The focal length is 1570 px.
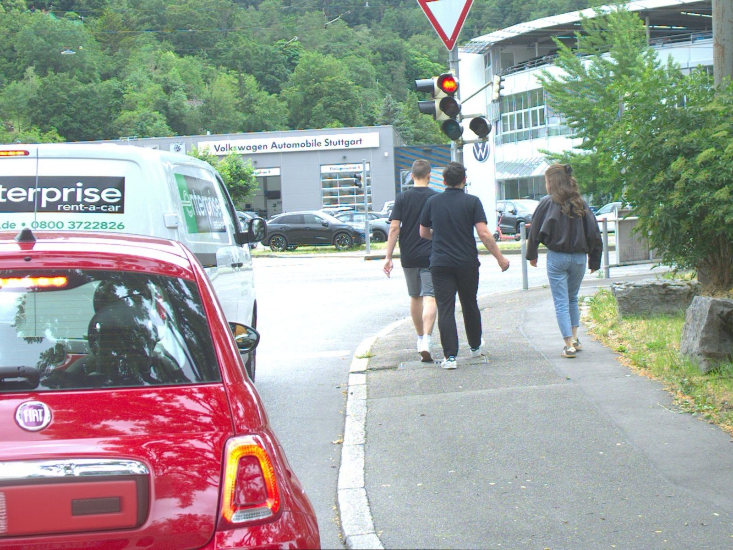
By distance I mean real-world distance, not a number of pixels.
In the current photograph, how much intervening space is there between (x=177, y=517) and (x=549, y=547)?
3027 millimetres

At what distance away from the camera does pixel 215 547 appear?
4.13 metres

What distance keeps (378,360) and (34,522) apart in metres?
10.5

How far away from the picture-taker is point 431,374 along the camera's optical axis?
13.1m

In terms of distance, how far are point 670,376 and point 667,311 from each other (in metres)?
4.05

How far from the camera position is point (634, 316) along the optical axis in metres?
15.9

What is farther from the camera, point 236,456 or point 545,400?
point 545,400

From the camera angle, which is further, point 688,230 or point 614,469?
point 688,230

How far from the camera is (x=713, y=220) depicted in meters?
18.1

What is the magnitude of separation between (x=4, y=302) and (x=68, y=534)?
2.40ft

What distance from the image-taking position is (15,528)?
4.06m

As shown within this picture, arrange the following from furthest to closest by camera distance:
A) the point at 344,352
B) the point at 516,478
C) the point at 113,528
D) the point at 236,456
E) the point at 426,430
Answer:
the point at 344,352
the point at 426,430
the point at 516,478
the point at 236,456
the point at 113,528

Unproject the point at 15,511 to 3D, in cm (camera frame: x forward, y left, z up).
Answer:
(405, 91, -61)

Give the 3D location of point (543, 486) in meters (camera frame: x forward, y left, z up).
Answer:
(8.24, -0.93, -1.10)

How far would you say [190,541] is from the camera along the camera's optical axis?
4125 millimetres

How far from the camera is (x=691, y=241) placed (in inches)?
726

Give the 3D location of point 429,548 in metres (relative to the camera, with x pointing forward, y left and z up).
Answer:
(6.98, -0.28, -1.21)

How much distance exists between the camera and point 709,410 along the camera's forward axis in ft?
33.4

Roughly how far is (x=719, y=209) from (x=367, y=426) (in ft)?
27.5

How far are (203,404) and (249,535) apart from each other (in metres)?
0.39

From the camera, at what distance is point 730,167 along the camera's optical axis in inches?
694

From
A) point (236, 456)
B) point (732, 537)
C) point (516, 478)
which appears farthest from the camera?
point (516, 478)
